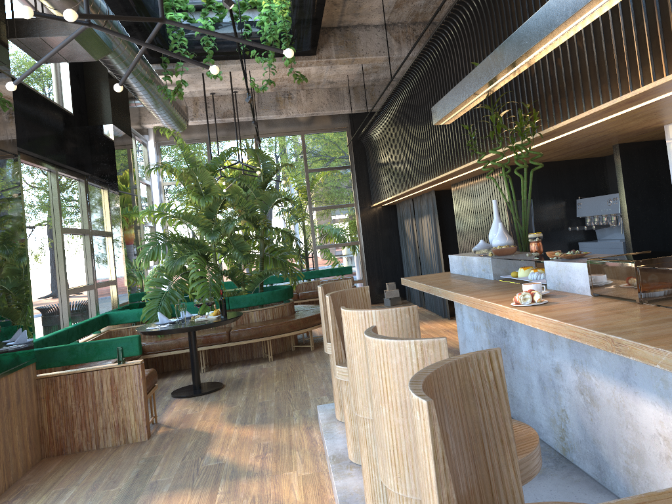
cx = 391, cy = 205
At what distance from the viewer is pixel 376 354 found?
1.85 metres

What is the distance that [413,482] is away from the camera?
5.77 ft

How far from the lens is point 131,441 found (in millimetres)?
4685

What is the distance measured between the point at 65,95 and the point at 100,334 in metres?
2.90

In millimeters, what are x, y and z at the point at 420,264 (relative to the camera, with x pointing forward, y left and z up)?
(10714, -530, -1080)

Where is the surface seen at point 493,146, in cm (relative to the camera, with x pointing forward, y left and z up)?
(526, -92, 53)

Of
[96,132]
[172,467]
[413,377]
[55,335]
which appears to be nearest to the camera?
[413,377]

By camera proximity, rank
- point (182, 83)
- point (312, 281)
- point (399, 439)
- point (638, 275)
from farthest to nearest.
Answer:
point (312, 281) > point (182, 83) > point (638, 275) > point (399, 439)

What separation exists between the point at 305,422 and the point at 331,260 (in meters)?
7.64

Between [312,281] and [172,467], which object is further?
[312,281]

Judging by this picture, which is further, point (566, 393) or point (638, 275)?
point (566, 393)

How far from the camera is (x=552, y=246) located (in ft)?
21.1

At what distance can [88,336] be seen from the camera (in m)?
6.83

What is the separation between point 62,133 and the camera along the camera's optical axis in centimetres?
659

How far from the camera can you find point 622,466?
8.43 ft

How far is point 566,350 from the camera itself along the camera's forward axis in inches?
118

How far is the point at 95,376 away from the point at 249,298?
3.10 metres

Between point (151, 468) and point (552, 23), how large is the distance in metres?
3.87

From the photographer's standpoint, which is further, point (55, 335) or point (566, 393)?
point (55, 335)

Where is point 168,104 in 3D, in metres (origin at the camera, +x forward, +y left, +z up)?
(8.18, 3.14, 1.41)

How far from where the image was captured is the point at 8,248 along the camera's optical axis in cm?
436

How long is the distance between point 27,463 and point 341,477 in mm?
2697

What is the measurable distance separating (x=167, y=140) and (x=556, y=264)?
10394mm
